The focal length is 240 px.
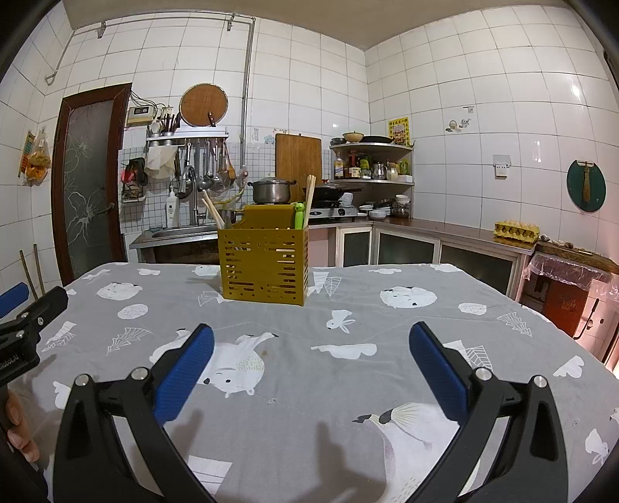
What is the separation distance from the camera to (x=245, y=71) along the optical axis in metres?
1.444

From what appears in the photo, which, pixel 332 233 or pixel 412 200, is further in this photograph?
pixel 412 200

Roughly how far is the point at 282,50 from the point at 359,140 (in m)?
1.119

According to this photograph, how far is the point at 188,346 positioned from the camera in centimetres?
8.2

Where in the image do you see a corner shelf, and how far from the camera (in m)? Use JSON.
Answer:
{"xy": [371, 162], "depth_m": 2.022}

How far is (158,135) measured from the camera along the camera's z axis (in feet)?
3.911

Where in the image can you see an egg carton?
[517,228]

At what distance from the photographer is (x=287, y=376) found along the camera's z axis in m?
0.226

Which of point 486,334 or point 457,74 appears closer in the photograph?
point 486,334

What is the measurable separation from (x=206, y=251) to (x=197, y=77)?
134.6 cm

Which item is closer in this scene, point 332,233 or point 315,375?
point 315,375

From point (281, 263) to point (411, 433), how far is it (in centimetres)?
30.8

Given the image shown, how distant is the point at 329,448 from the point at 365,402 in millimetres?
62

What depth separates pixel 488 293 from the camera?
0.394m

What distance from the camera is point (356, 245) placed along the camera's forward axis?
1.613m

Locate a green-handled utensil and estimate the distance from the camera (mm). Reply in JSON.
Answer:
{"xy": [299, 214], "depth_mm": 429}

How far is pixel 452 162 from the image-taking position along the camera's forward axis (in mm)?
1544

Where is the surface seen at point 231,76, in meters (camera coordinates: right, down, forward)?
(-0.612, -1.387, 1.407)

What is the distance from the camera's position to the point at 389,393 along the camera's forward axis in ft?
0.642

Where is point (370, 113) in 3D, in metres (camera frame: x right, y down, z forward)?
(0.635, -1.498, 2.164)
